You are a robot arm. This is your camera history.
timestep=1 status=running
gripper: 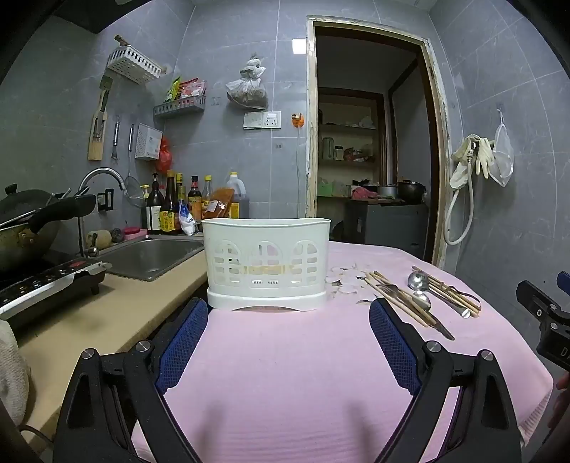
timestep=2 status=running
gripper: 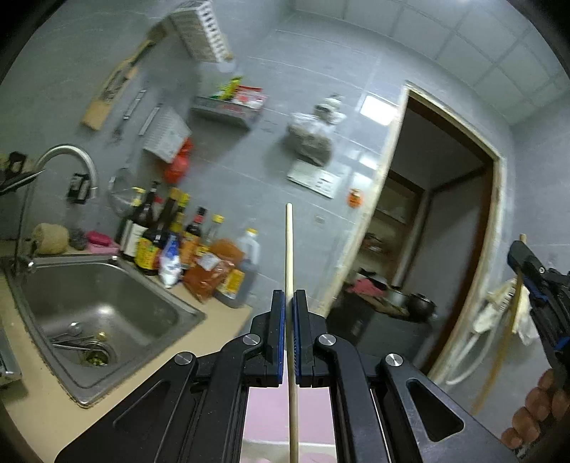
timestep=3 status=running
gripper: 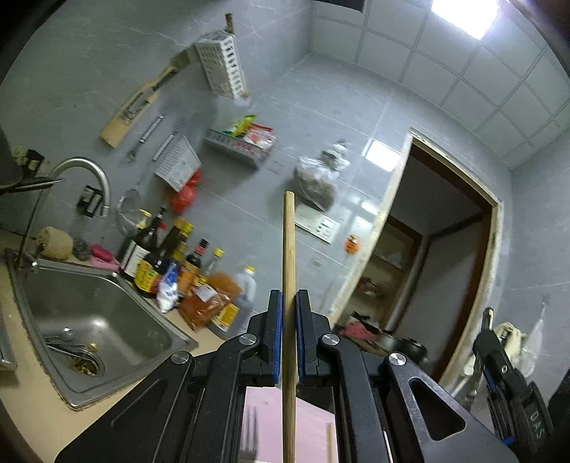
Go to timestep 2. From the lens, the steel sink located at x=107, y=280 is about 45.2cm away.
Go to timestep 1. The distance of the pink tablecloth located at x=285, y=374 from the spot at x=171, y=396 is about 10.5cm.
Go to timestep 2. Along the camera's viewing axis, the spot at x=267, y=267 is 74.3cm out.
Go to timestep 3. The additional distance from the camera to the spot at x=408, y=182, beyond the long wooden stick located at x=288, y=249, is 159.9cm.
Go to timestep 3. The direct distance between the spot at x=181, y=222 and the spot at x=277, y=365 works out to 62.6cm.
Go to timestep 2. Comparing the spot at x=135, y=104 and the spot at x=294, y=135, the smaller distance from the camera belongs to the spot at x=135, y=104.
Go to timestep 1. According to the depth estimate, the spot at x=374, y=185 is 203.9cm from the camera.
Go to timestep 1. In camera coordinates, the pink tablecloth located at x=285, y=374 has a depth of 17.3cm.
